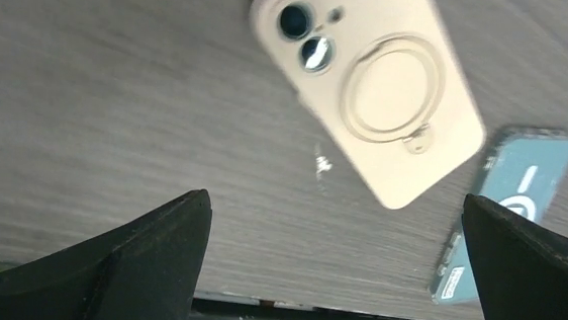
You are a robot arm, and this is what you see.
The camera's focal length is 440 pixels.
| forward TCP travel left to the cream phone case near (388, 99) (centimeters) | 8 |
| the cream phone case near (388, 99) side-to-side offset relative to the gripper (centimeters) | right by 3 |
